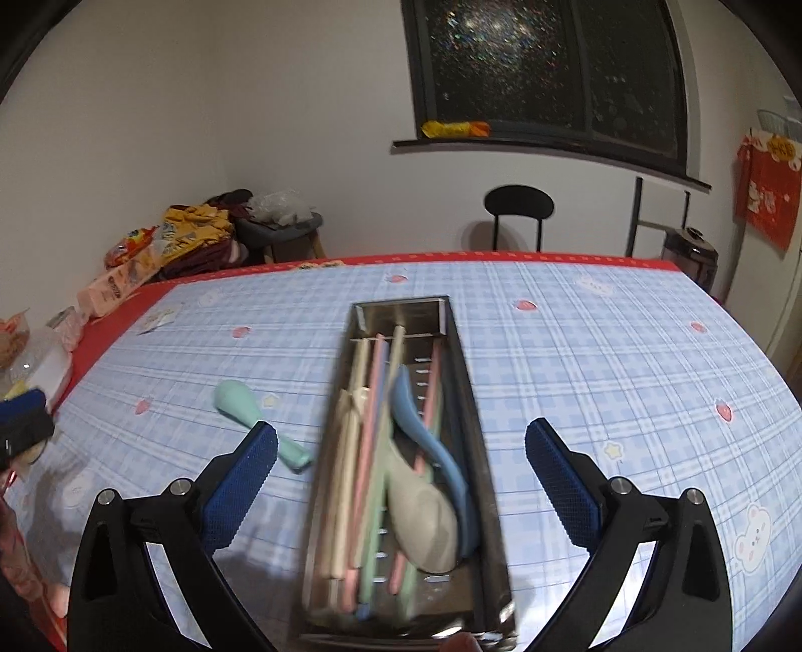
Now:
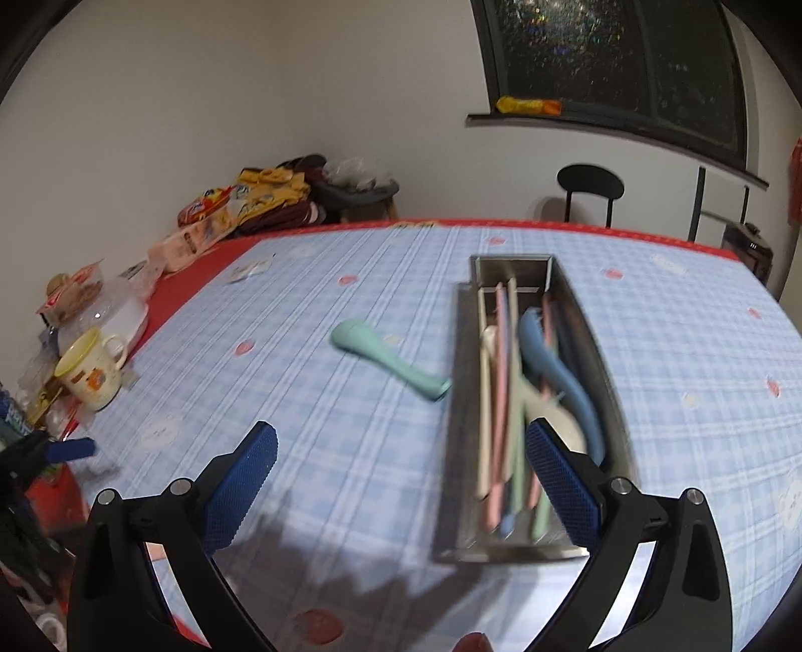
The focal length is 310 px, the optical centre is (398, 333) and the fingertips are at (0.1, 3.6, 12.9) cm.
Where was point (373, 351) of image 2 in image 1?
[244, 415]
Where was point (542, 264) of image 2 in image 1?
[434, 305]
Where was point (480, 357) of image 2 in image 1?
[346, 422]
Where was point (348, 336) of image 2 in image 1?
[224, 398]
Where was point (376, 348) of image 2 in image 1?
[248, 412]
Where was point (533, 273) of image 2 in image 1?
[429, 314]
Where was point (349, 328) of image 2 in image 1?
[227, 388]
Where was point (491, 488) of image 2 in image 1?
[346, 570]
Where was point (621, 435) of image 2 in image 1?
[493, 514]
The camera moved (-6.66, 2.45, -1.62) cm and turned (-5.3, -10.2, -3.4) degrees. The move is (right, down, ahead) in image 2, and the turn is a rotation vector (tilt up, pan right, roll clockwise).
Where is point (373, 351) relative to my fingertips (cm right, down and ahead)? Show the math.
In image 1: (244, 415)
Lens distortion: too large to triangulate
Estimated depth ≈ 27.2 cm
Right of the camera = (x - centre x) × depth / focal length = (373 - 398) × 27.2 / 310 = -2.2 cm
Down from the camera = (y - centre y) × depth / focal length = (351 - 333) × 27.2 / 310 = 1.6 cm
From the fingertips = (right, down, depth) - fingertips = (-2.2, 1.6, 27.2) - (0.1, 3.6, 12.9) = (-2.3, -2.0, 14.3) cm
Would closing now pinch that exact spot? no
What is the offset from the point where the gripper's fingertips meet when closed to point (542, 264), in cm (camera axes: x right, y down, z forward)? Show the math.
In image 1: (434, 305)
Lens distortion: too large to triangulate
Estimated depth ≈ 30.2 cm
Right of the camera ≈ 15.4 cm
Down from the camera ≈ -7.5 cm
From the fingertips = (right, down, depth) - fingertips = (15.4, -7.5, 30.2) - (0.1, 3.6, 12.9) = (15.3, -11.1, 17.3) cm
Would closing now pinch that exact spot? no
